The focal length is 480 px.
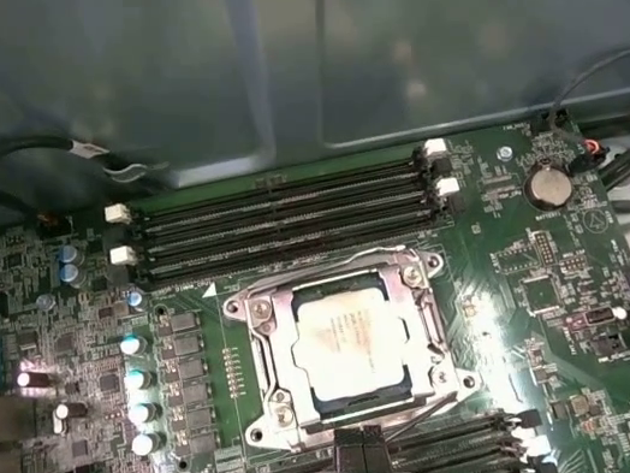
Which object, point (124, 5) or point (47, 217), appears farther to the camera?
point (47, 217)

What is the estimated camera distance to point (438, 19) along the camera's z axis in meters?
0.167

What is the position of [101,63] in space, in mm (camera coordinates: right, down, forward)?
(-68, -55, 156)

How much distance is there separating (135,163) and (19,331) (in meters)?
0.091

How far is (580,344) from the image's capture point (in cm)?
20.9

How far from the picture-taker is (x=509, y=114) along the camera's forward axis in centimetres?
24.0

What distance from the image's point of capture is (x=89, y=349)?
0.210 metres

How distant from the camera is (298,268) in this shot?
0.220m

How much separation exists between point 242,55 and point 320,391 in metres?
0.132

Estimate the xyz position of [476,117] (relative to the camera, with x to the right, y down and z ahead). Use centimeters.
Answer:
(8.0, -5.9, 23.7)

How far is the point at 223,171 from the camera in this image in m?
0.235

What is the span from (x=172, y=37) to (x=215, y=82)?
0.083 feet

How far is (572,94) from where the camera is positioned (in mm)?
236

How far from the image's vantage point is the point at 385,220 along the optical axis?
22.6 cm

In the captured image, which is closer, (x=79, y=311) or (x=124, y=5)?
(x=124, y=5)

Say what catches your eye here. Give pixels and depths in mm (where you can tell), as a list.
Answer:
- coin battery (546,184): 228 mm
- cpu cover (275,361): 202 mm
- thin wire locking lever (432,409)

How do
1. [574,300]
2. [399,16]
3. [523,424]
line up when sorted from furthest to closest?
[574,300] > [523,424] > [399,16]

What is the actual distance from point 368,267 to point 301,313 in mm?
37
